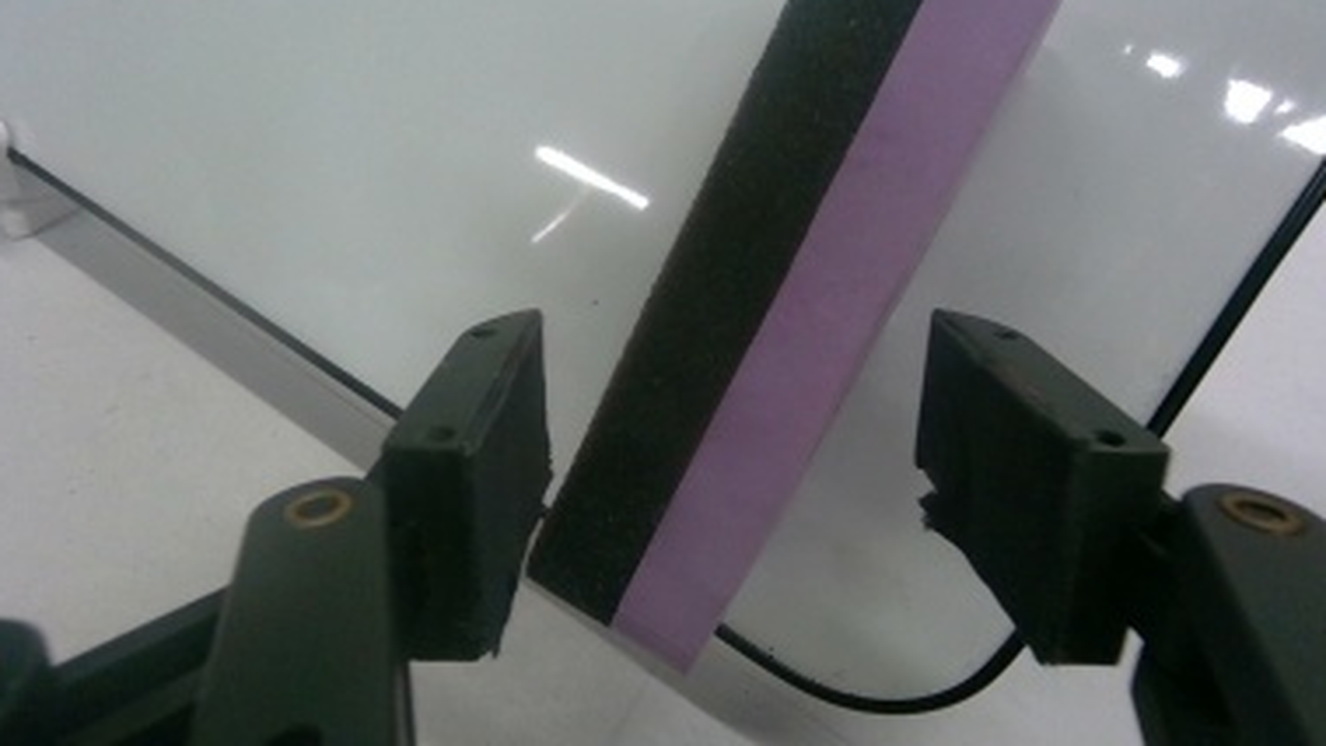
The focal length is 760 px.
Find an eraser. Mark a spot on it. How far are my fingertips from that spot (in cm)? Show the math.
Where the fingertips would meet: pixel (727, 369), depth ≈ 11.2 cm
Eraser: pixel (834, 236), depth ≈ 9.3 cm
Forward = object depth - fingertip depth = 9.3 - 11.2 = -1.9 cm
Right of the fingertips ≈ 1.2 cm
Down from the fingertips ≈ -1.7 cm
Total distance = √(forward² + right² + down²) = √((-1.9)² + 1.2² + (-1.7)²) = 2.8 cm
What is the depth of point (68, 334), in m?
0.21
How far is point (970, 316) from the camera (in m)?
0.12
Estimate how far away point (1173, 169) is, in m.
0.12
